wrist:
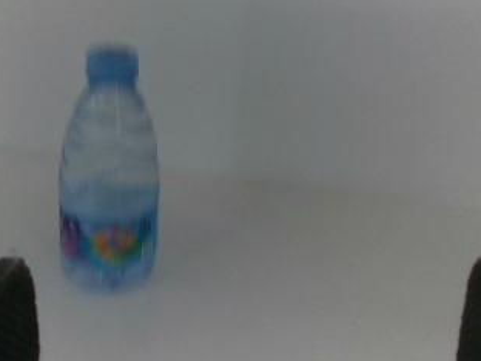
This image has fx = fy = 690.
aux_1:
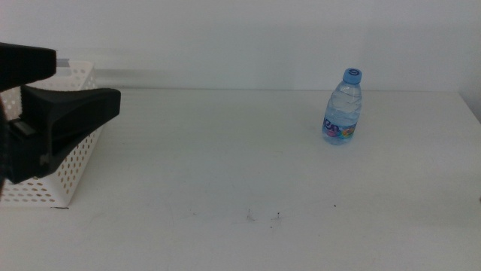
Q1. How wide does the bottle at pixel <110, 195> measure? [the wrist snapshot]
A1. Around 6.3 cm

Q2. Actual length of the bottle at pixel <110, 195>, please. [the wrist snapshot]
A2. Around 16.2 cm

